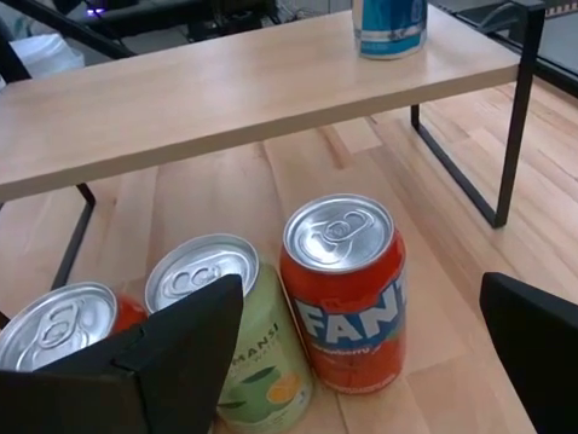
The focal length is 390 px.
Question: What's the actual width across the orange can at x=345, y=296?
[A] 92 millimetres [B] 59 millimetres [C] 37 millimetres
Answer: B

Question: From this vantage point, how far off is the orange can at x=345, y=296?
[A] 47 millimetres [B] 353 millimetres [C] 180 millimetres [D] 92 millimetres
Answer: C

